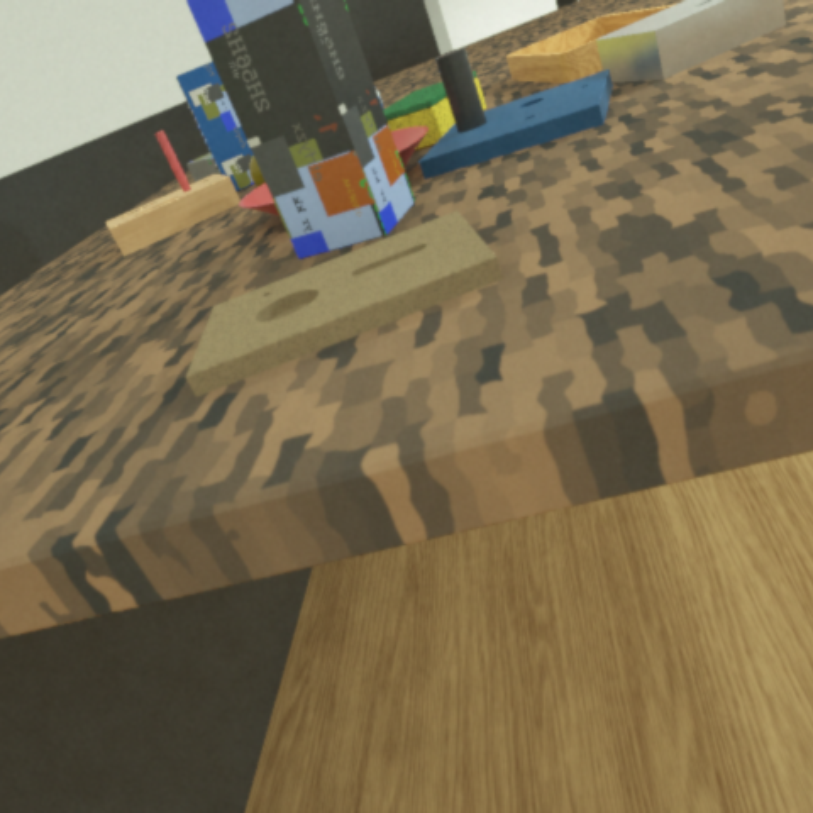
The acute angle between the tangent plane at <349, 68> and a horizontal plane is 90 degrees.
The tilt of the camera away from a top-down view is 64 degrees.
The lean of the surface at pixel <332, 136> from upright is 0 degrees.
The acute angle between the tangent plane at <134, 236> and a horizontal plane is 90 degrees.
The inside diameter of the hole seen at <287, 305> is 3 cm.
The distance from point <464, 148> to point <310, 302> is 21 cm.
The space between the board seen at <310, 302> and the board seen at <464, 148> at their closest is 14 cm.
